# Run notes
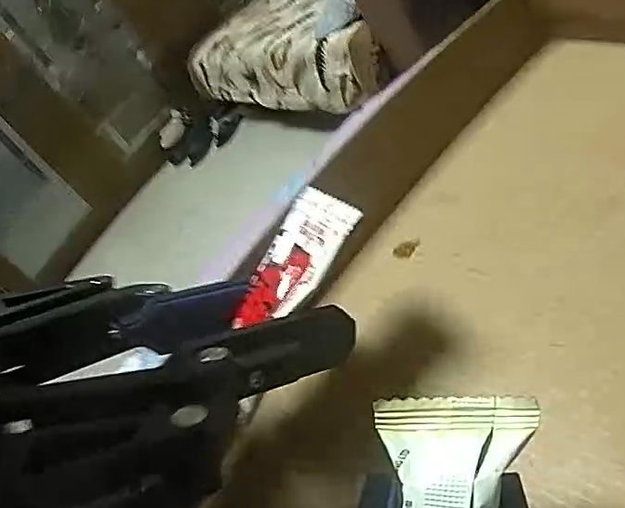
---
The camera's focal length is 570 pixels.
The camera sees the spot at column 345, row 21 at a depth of 1547mm.
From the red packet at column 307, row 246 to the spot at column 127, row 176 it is 2983mm.
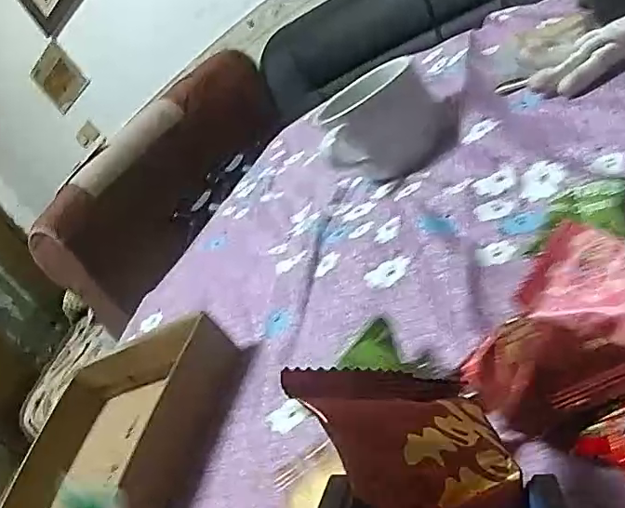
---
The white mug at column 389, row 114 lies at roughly 383mm from the camera.
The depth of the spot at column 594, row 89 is 325mm.
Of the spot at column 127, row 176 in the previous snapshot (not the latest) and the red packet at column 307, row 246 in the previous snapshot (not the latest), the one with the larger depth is the spot at column 127, row 176 in the previous snapshot (not the latest).
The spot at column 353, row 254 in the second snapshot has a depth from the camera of 352mm.
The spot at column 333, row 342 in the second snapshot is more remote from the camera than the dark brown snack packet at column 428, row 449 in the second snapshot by 178mm.
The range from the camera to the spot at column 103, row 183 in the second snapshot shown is 1467mm.
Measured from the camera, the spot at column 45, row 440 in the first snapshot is 99mm away.
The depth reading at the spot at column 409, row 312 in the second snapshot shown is 266mm.
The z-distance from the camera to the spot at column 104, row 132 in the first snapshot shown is 2841mm.
